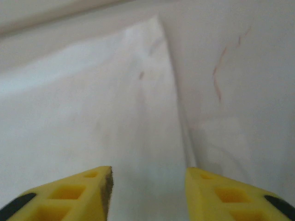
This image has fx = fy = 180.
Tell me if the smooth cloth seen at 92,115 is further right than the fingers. no
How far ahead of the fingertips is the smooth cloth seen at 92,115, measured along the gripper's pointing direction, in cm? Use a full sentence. The remaining forward travel before the fingers are even with the smooth cloth seen at 92,115 is 5.0 cm.
